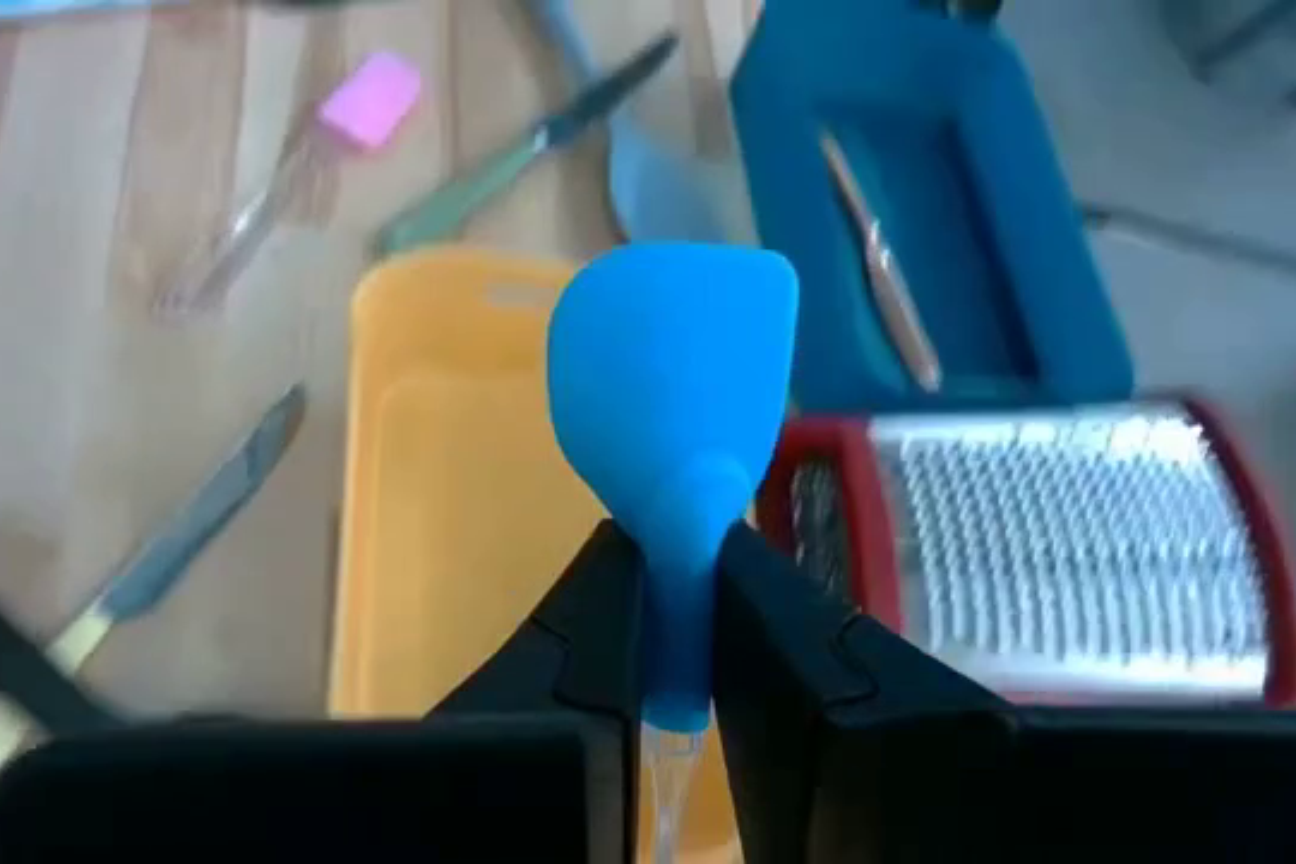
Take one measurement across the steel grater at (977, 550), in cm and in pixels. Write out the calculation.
Physical size ≈ 19.9 cm
Opposite edges: (793, 550), (1280, 550)
Size in the image = 1280 − 793 = 487 px
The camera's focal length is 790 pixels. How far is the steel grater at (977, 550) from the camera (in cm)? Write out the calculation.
Depth = focal length × physical size ÷ size in the image = 790 × 19.9 ÷ 487 = 32.3 cm
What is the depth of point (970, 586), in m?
0.30
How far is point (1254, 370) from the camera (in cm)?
213.8
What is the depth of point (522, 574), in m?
0.32
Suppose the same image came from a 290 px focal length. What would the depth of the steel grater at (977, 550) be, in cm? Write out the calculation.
Depth = focal length × physical size ÷ size in the image = 290 × 19.9 ÷ 487 = 11.9 cm
